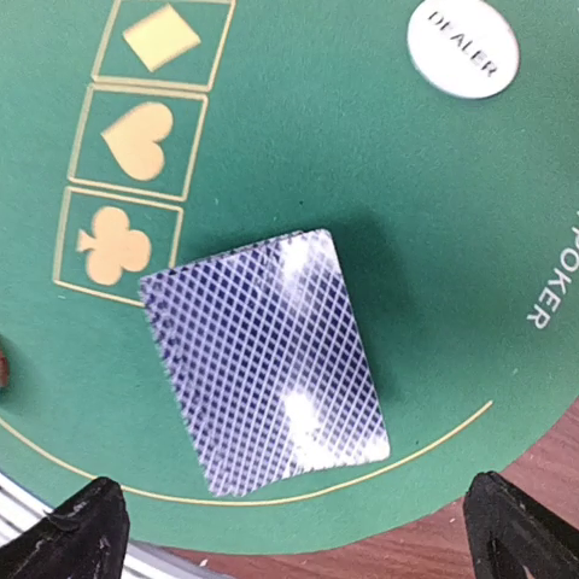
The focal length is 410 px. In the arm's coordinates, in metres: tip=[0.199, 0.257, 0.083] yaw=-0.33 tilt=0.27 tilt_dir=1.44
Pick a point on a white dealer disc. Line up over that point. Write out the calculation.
White dealer disc: pixel (462, 42)
Spot straight below the gripper: (302, 425)
Error right in the picture ≈ 0.066 m
Error up in the picture ≈ 0.143 m
Picture right, in the arm's axes = (cos(yaw), sin(yaw)) = (cos(-0.33), sin(-0.33)) = (0.946, -0.324)
Picture up, in the arm's axes = (-sin(yaw), cos(yaw)) = (0.324, 0.946)
Move = error right * picture right + error up * picture up = 0.066 * (0.946, -0.324) + 0.143 * (0.324, 0.946) = (0.109, 0.114) m
New position = tip + move = (0.199, 0.257) + (0.109, 0.114) = (0.308, 0.371) m
Distance to move = sqrt(0.109^2 + 0.114^2) = 0.158 m
Already lined up (within 0.02 m)? 0.158 >= 0.02, so no
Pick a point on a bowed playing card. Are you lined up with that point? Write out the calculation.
Bowed playing card: pixel (253, 325)
Spot straight below the gripper: (302, 425)
Error right in the picture ≈ -0.015 m
Error up in the picture ≈ 0.036 m
Picture right, in the arm's axes = (cos(yaw), sin(yaw)) = (cos(-0.33), sin(-0.33)) = (0.946, -0.324)
Picture up, in the arm's axes = (-sin(yaw), cos(yaw)) = (0.324, 0.946)
Move = error right * picture right + error up * picture up = -0.015 * (0.946, -0.324) + 0.036 * (0.324, 0.946) = (-0.003, 0.039) m
New position = tip + move = (0.199, 0.257) + (-0.003, 0.039) = (0.196, 0.296) m
Distance to move = sqrt((-0.003)^2 + 0.039^2) = 0.039 m
Lined up (within 0.02 m)? 0.039 >= 0.02, so no
